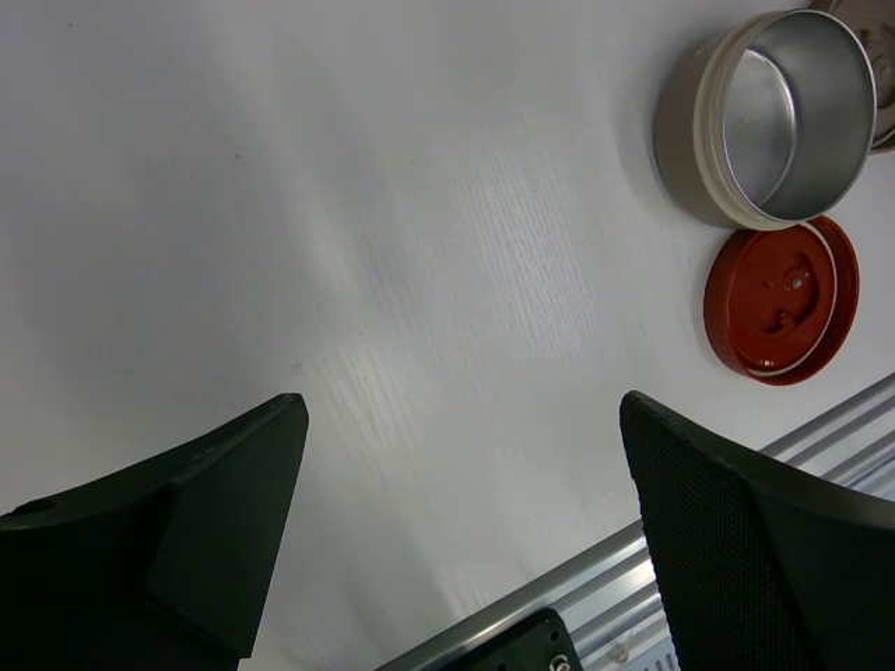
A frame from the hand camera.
Sideways adjustment for the red lid at (781, 290)?
right 0.220 m

Along the tool's pointing axis, how far past the tip is the red lid at (781, 290)?
about 0.183 m

